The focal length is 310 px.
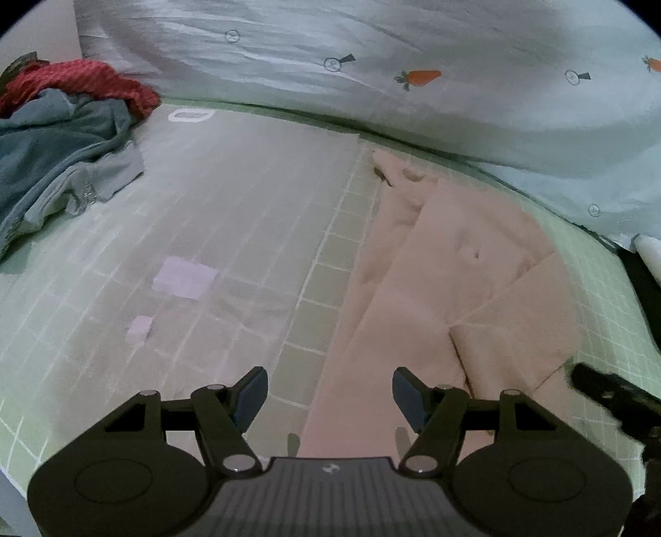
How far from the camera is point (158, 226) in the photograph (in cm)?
29.7

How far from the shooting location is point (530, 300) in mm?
325

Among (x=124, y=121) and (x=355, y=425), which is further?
(x=124, y=121)

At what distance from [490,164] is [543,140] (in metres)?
0.119

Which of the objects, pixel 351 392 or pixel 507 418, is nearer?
pixel 507 418

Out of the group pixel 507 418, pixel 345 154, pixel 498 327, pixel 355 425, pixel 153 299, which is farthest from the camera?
pixel 345 154

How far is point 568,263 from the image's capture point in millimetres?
401

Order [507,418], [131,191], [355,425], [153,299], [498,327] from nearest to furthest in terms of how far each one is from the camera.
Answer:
[507,418] < [355,425] < [153,299] < [498,327] < [131,191]

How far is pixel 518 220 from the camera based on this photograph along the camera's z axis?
17.03 inches

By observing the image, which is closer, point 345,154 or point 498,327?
point 498,327

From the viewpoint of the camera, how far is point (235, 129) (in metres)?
0.445

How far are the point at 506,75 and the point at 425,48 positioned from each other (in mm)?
134

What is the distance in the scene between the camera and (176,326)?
23.5 centimetres

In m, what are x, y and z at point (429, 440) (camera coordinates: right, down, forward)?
(0.024, 0.035, 0.068)

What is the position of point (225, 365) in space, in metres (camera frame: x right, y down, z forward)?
(-0.081, 0.051, 0.224)

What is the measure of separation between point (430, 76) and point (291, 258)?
37.0 cm

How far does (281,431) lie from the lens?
20.2 cm

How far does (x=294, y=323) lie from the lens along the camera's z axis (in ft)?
0.840

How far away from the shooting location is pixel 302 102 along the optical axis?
454 millimetres

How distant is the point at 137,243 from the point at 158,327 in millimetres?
114

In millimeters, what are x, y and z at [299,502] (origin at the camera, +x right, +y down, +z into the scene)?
(-6, 38, 49)

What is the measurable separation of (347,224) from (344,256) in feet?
0.167

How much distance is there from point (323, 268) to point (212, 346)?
12.8 centimetres
